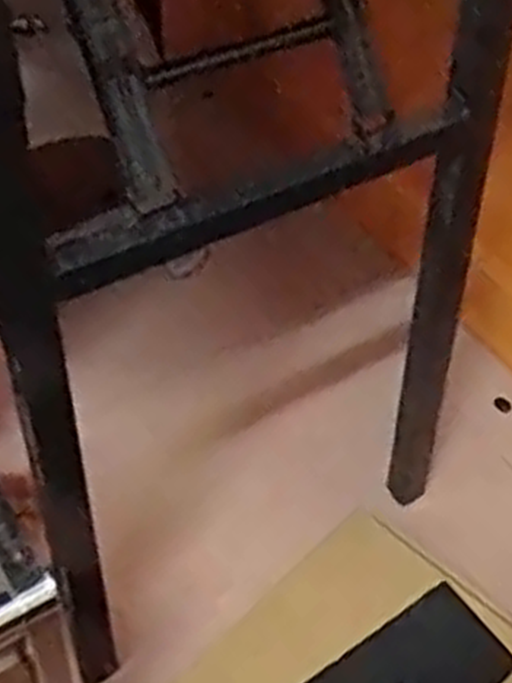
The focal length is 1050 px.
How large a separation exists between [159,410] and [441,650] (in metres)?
0.423

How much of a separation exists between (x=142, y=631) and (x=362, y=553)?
9.96 inches

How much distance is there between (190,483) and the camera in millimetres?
1158

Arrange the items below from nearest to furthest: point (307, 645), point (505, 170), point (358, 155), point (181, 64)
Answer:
point (181, 64), point (358, 155), point (307, 645), point (505, 170)

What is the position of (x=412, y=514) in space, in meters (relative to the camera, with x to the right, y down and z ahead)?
(0.169, 0.185, 1.140)

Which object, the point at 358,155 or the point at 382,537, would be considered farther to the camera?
the point at 382,537

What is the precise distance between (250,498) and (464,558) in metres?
0.237

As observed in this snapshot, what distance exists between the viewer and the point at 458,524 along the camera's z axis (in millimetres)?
1154

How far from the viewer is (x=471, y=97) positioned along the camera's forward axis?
73.8 centimetres

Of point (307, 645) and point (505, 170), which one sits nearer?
point (307, 645)

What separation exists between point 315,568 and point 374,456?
0.218 m

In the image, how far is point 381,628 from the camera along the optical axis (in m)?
0.951

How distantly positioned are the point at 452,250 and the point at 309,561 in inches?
12.55

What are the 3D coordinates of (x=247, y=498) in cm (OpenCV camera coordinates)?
(-0.6, 16.5, 115.4)

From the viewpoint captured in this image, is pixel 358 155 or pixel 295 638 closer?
pixel 358 155

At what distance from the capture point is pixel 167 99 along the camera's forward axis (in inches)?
25.59

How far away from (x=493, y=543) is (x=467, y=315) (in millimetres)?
255

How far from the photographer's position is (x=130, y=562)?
110.9 centimetres

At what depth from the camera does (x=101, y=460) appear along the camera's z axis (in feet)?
3.732

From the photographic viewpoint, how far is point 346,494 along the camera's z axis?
115.2cm

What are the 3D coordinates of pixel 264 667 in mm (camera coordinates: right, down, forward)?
(11, 274, 928)

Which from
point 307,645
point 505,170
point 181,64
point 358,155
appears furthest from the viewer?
point 505,170

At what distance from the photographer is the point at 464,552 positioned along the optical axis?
1.130m
